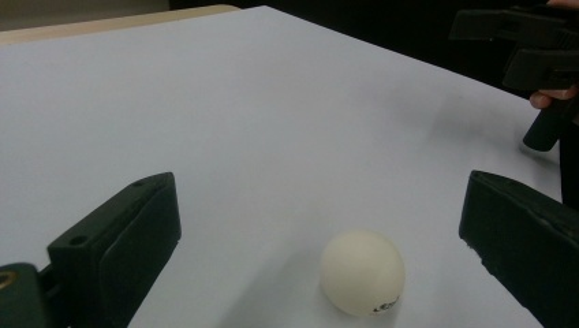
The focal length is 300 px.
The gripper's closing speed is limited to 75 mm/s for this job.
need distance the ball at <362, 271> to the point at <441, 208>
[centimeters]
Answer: 12.2 cm.
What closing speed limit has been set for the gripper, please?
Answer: 75 mm/s
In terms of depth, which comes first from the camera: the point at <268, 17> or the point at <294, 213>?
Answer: The point at <294, 213>.
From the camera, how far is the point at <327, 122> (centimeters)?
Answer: 28.2 cm.
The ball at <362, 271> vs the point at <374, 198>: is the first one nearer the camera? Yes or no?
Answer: Yes.
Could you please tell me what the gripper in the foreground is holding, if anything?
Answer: The gripper's fingers are open and it isn't holding anything.
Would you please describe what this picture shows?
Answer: A small off-white ball with dark printing rests on a pale surface between two dark gripper fingers, with another dark gripper-like device and part of a hand at the upper right.
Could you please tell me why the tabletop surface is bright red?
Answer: The surface isn't red; it is a pale white or light grey.
